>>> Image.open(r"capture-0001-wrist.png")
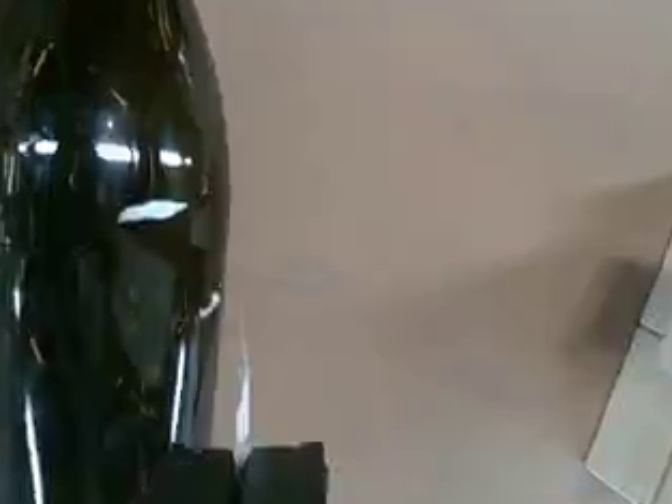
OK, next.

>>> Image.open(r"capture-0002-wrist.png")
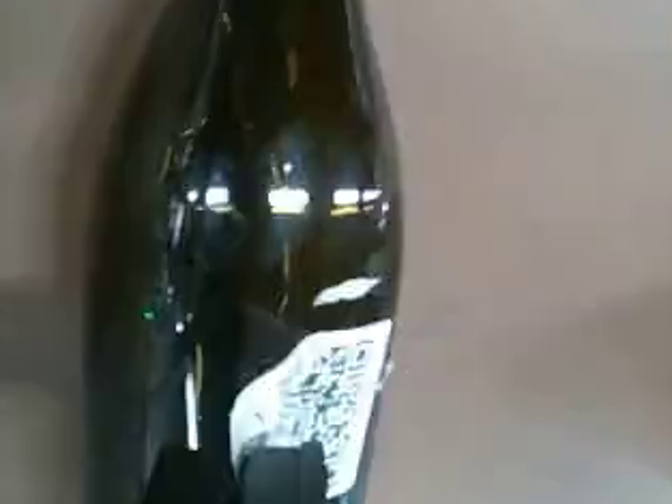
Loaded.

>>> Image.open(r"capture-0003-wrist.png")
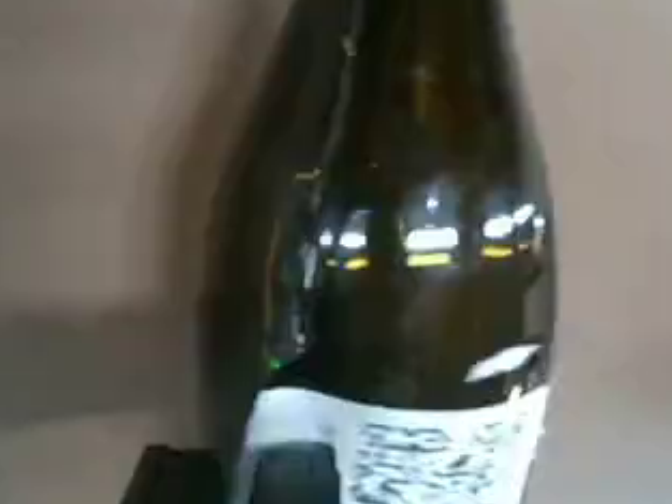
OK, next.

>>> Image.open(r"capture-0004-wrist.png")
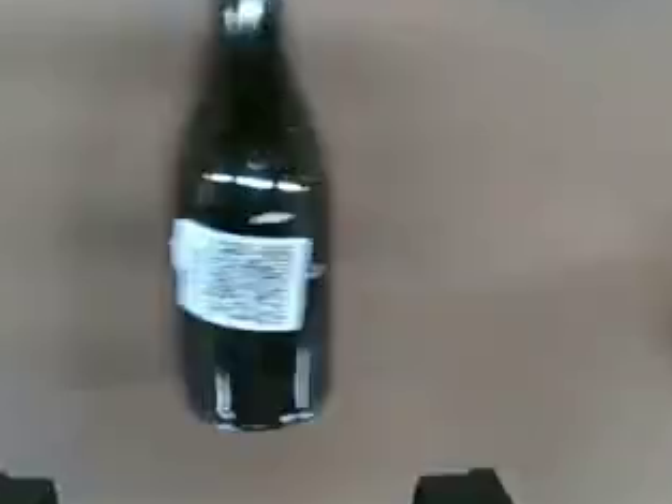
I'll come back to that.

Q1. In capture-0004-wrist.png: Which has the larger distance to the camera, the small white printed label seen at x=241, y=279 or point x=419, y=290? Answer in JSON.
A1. {"answer": "point x=419, y=290"}

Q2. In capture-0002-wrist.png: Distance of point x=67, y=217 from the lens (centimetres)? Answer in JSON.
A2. {"answer_cm": 24.3}

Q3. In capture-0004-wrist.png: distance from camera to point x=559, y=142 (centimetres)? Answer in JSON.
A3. {"answer_cm": 50.9}

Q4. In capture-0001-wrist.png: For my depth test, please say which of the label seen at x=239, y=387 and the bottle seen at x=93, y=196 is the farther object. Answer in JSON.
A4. {"answer": "label"}

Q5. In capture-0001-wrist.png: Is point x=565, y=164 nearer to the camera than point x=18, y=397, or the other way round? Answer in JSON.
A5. {"answer": "point x=18, y=397"}

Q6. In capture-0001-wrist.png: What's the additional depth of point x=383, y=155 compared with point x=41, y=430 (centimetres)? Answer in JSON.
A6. {"answer_cm": 12.8}

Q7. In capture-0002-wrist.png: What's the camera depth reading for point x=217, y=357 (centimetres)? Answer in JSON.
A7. {"answer_cm": 19.1}

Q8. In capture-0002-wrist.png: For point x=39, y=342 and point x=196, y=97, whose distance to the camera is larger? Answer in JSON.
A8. {"answer": "point x=39, y=342"}

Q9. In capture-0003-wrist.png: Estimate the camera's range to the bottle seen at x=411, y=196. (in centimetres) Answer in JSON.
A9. {"answer_cm": 15.9}

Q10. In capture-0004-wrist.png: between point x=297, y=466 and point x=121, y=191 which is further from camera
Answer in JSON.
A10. {"answer": "point x=297, y=466"}

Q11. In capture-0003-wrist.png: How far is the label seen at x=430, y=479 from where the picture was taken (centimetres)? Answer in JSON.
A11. {"answer_cm": 17.2}

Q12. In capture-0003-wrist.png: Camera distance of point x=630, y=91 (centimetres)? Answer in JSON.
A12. {"answer_cm": 28.0}

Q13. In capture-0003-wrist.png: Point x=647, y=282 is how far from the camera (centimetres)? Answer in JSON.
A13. {"answer_cm": 32.7}

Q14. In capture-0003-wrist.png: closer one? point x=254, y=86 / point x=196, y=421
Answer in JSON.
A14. {"answer": "point x=254, y=86"}

